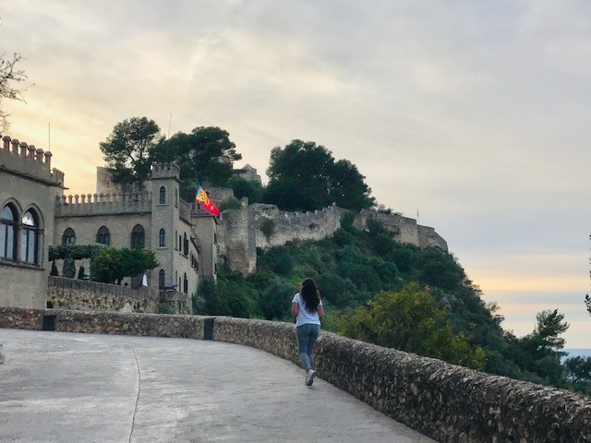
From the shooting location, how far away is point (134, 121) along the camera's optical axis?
78.9 metres

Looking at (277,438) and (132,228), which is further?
(132,228)

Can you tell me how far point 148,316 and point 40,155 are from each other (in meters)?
12.6

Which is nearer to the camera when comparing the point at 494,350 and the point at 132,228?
the point at 132,228

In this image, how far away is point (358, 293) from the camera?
7762 cm

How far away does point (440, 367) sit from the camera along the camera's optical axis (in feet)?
29.5

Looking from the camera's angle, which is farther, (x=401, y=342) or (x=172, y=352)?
(x=401, y=342)

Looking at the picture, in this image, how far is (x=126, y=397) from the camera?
11.7m

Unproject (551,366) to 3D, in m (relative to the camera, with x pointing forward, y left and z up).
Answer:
(74.81, -22.27, -12.64)

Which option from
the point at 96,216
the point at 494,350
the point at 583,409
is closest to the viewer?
the point at 583,409

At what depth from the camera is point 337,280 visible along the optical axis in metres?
75.8

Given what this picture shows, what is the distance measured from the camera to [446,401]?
8531 mm

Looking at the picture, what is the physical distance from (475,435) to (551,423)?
4.69ft

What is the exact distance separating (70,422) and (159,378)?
167 inches

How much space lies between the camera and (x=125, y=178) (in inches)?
3039

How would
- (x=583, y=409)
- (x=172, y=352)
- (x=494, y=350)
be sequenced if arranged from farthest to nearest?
1. (x=494, y=350)
2. (x=172, y=352)
3. (x=583, y=409)

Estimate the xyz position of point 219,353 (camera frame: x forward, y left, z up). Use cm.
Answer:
(1891, 167, -289)

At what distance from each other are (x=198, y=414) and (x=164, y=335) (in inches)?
606

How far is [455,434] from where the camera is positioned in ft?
27.1

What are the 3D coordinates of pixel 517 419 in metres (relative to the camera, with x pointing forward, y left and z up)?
(7.04, -1.82, -1.62)

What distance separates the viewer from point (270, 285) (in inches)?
2731

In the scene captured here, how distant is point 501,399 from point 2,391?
782 cm

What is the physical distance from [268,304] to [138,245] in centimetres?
1358
